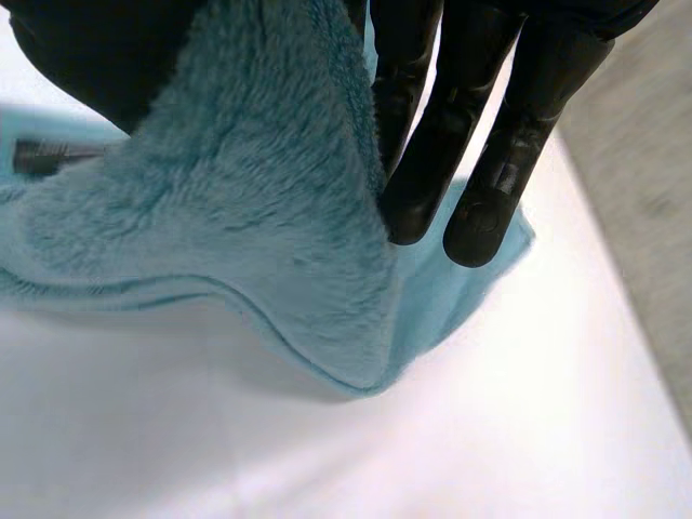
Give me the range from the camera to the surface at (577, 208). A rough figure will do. 22 in.
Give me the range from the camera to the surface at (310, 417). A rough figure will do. 9 in.
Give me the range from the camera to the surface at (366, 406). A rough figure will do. 10 in.
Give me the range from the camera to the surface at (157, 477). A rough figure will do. 7 in.
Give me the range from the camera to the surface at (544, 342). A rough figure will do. 15 in.
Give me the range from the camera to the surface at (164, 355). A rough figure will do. 8 in.
